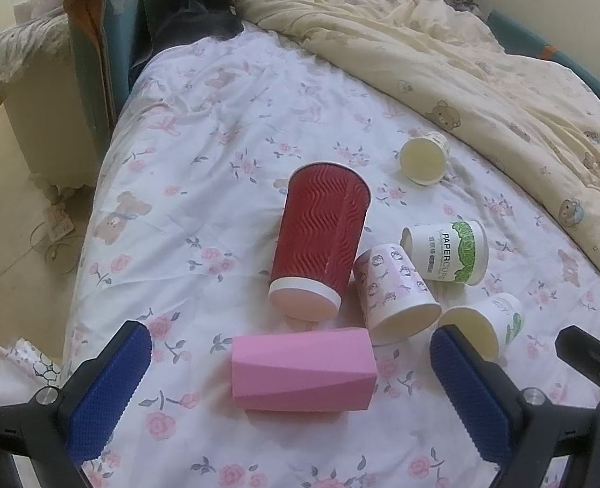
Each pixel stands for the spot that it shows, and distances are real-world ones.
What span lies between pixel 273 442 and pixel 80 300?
19.6 cm

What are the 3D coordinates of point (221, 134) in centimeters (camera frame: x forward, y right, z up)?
(41.9, -10.6, 14.7)

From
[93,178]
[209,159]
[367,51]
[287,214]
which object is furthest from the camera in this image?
[93,178]

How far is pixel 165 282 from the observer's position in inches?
10.46

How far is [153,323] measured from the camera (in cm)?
23.9

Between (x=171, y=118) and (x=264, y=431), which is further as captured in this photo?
(x=171, y=118)

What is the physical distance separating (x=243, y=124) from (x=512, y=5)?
1.638 meters

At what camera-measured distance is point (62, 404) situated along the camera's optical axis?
60 millimetres

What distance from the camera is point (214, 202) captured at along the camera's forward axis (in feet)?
1.106

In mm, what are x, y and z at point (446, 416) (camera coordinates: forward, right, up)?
(247, 133, -156)

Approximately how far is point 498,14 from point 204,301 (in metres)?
1.768

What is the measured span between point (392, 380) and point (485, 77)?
82.0cm

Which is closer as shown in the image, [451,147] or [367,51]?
[451,147]

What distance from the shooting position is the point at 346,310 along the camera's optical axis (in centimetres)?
29.9

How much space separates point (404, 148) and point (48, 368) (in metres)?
0.707

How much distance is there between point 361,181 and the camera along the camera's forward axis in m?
0.307

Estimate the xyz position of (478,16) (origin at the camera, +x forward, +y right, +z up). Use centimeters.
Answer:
(118.1, 91.5, 112.9)

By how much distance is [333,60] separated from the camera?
63.8 centimetres

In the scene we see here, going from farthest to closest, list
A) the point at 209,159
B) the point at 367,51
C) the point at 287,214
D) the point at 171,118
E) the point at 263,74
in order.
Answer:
the point at 367,51
the point at 263,74
the point at 171,118
the point at 209,159
the point at 287,214

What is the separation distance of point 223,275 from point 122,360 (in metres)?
0.209

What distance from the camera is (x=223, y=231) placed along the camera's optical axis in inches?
12.84

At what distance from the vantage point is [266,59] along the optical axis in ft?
1.949

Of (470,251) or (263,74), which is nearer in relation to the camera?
(470,251)
